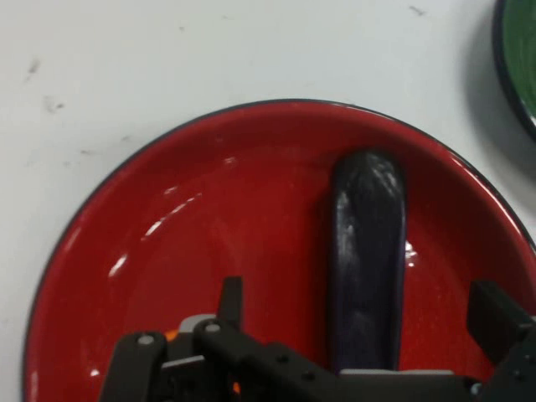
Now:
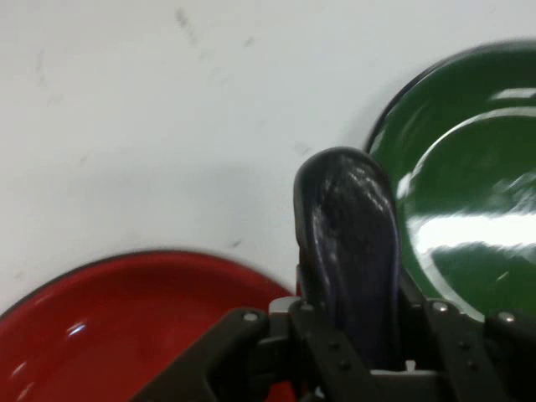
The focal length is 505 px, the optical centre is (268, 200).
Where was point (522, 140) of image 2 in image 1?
out of view
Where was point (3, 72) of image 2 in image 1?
out of view
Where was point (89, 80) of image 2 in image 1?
out of view
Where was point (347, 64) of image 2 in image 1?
out of view
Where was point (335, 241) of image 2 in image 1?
moved
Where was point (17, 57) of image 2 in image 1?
out of view
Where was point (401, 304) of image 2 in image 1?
on the gripper
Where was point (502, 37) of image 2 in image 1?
out of view
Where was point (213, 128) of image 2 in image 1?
out of view
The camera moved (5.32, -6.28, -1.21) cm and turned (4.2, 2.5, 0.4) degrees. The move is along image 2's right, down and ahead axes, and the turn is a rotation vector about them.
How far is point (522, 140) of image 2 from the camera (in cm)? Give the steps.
Same point in image 1: out of view, so can't triangulate
Estimated depth ≈ 32.1 cm
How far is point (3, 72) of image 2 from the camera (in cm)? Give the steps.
Same point in image 1: out of view, so can't triangulate
Estimated depth ≈ 37.2 cm
